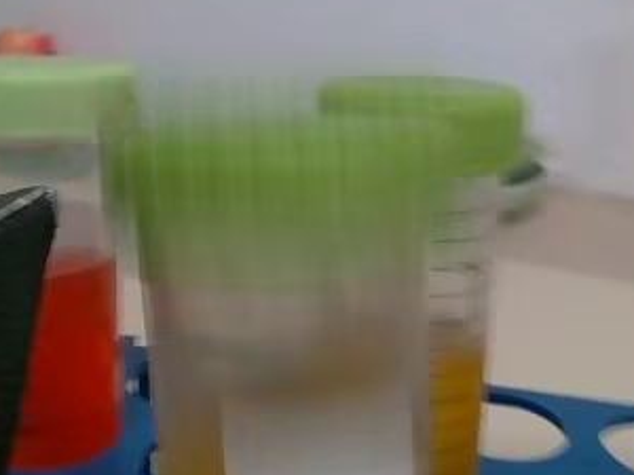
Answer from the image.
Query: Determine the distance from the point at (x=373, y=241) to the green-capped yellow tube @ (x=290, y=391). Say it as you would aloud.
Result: seventeen millimetres
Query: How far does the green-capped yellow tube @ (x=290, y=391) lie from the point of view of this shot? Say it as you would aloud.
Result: eighty-three millimetres
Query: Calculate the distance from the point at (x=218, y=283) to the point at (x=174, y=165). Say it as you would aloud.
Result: twelve millimetres
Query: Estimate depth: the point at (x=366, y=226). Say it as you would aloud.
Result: eighty millimetres
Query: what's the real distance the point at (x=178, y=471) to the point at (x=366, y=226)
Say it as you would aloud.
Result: thirty-three millimetres
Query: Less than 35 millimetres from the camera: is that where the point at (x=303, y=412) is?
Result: no
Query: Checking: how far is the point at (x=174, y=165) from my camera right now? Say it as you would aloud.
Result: eighty millimetres
